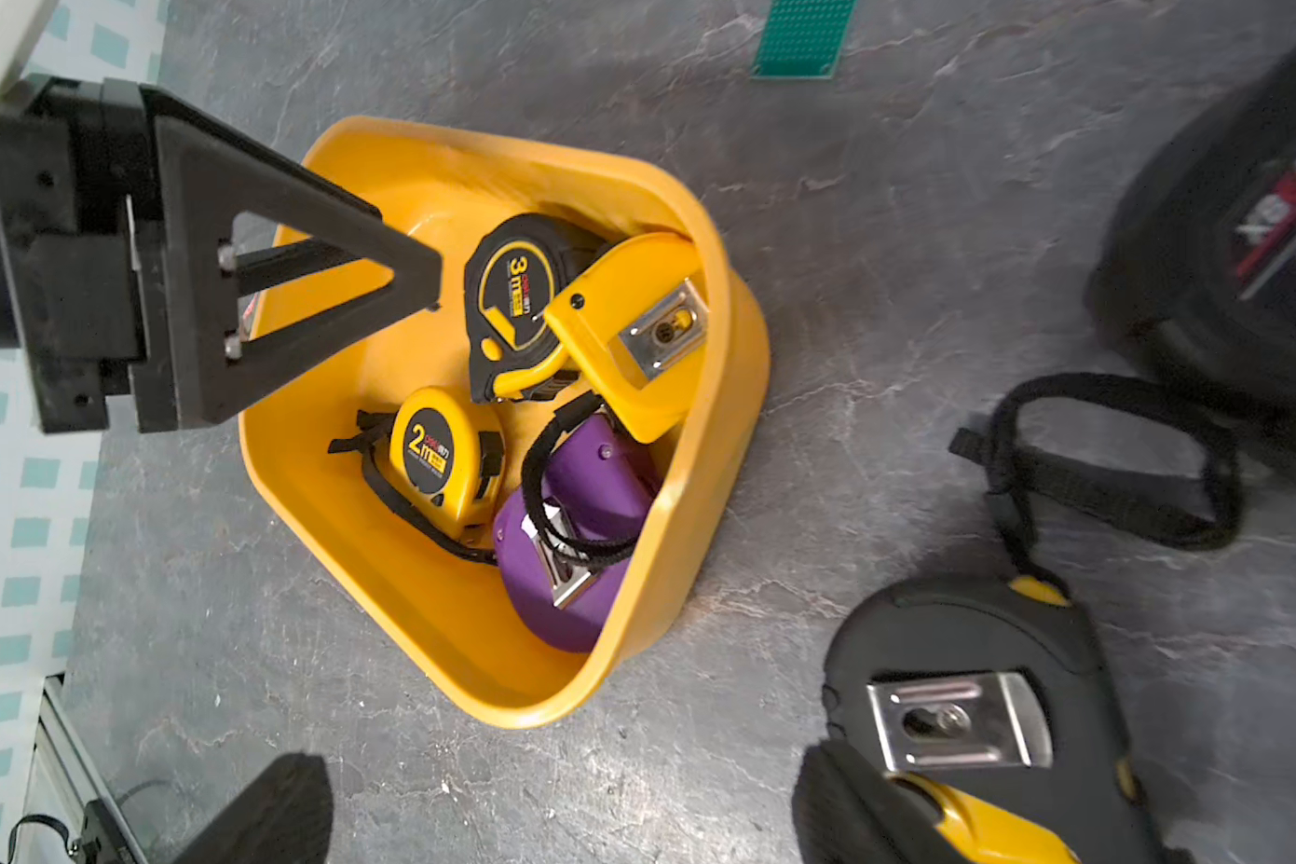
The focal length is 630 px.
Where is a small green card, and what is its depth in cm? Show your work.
Location: (813, 8)
Edges: (768, 18), (843, 40)
Apparent size = √((843 - 768)² + (40 - 18)²) = 78 px
True size ≈ 2.9 cm
Depth = focal length · true size / apparent size = 630 · 2.9 / 78 = 23.4 cm
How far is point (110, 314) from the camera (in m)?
0.153
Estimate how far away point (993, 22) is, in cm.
18.2
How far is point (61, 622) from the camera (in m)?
0.687
